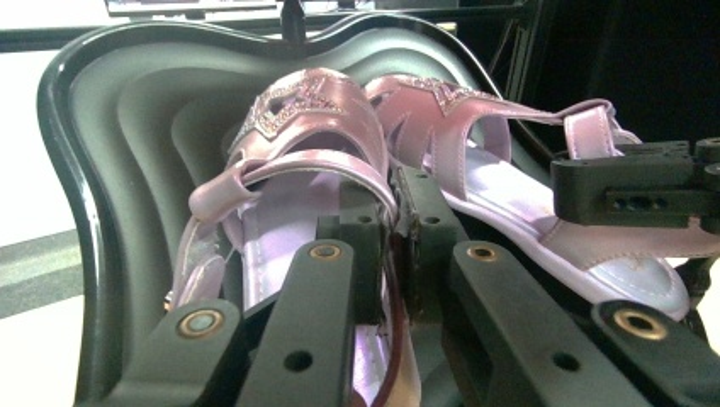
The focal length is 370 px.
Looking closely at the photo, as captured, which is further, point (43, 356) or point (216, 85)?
point (43, 356)

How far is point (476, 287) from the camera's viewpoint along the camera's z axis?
0.07m

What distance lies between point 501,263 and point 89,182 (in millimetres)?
175

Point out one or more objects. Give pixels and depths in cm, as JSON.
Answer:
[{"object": "tray", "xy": [128, 128], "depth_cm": 18.4}, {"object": "pink sandal", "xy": [298, 109], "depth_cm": 12.9}]

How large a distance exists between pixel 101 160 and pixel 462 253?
0.17 m

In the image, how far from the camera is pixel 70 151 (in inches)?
6.62

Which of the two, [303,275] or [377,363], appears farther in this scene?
[377,363]

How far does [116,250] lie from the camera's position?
0.492 ft

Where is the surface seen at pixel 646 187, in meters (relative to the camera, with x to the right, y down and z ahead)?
(0.093, -0.005, 0.119)

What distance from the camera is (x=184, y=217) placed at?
0.549ft

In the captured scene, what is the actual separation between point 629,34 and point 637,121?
0.25m

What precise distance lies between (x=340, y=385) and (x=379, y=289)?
1.50 inches

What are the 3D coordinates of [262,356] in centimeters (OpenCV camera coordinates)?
(-1.4, 2.2, 5.2)

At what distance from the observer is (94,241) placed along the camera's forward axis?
148 mm

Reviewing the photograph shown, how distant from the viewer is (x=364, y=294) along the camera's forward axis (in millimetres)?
84

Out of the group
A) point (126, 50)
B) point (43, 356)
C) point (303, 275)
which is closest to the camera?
point (303, 275)

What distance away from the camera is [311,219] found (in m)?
0.13

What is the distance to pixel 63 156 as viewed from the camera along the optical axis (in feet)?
0.55
